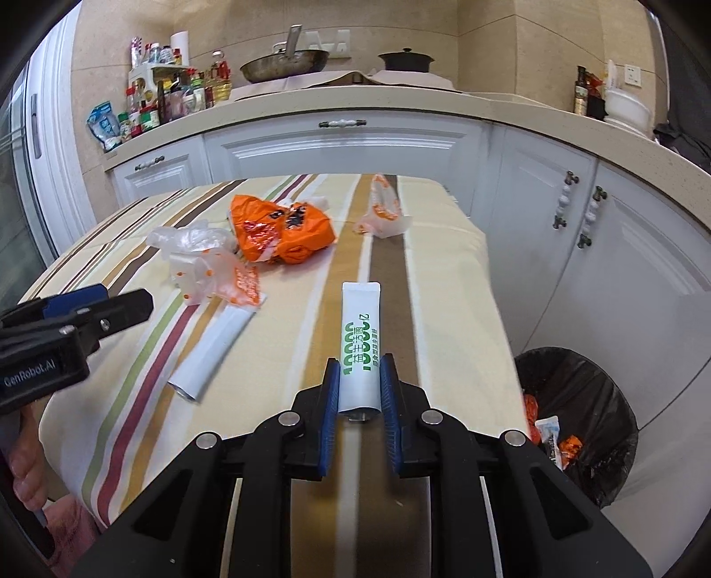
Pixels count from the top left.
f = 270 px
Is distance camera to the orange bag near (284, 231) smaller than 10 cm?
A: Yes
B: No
B
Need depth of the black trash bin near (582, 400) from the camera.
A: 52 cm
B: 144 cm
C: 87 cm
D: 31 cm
D
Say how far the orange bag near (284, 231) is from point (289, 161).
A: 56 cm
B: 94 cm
A
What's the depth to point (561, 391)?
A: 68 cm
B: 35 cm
B
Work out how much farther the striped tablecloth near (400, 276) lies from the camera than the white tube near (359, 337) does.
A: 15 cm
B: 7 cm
B
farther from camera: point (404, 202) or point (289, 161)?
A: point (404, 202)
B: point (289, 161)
B
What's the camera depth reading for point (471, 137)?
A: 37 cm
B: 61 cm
B
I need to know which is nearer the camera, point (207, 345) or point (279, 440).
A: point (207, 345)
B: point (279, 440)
B
